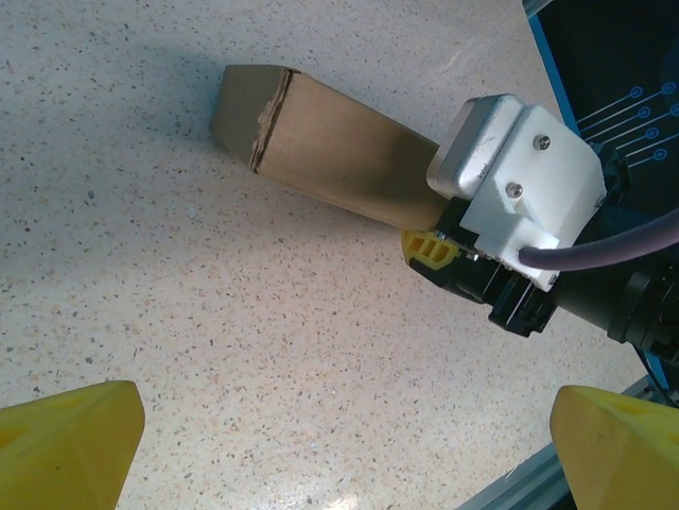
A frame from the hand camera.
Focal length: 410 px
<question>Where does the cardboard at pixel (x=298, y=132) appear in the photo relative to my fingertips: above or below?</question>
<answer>above</answer>
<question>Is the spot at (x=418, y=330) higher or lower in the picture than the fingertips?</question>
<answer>higher</answer>
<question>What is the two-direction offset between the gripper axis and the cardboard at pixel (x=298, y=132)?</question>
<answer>left by 2.3 centimetres, then up by 3.6 centimetres</answer>
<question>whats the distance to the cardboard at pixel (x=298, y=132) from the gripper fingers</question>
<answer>13.8 centimetres</answer>
